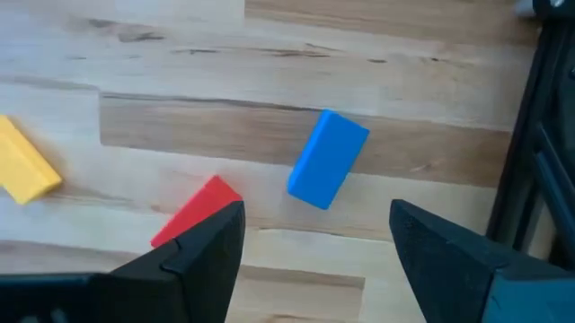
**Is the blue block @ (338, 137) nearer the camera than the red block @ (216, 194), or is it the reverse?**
the blue block

